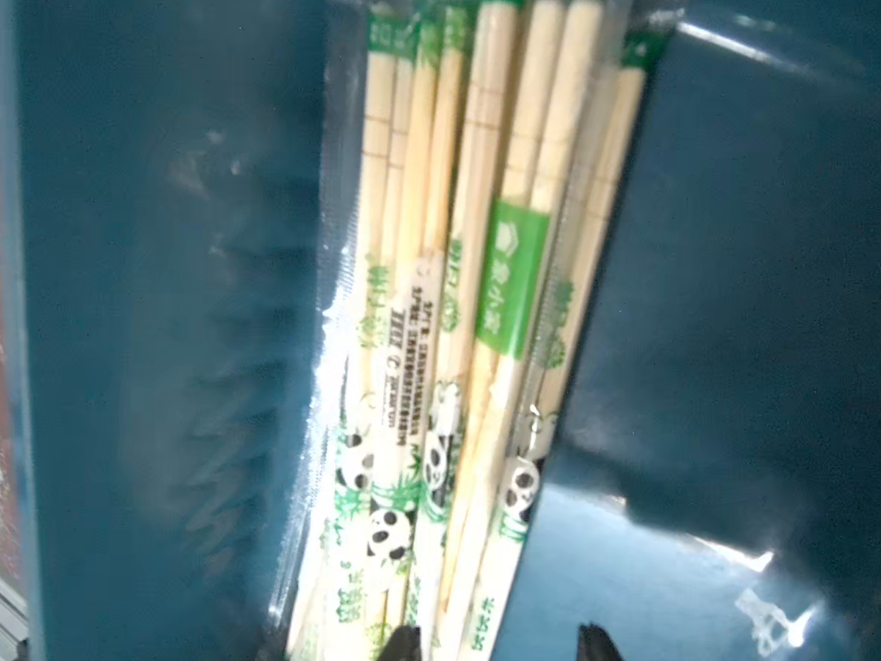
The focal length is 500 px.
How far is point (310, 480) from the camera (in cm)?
14.6
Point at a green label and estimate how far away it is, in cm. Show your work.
Location: (518, 231)
Edge pixels: (495, 349), (522, 207)
Span in the image = sqrt((522 - 495)**2 + (349 - 207)**2) = 145 px
Physical span ~ 2.7 cm
Depth = focal length * physical span / span in the image = 500 * 2.7 / 145 = 9.3 cm
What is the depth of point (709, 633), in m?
0.113
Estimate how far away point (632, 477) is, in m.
0.111
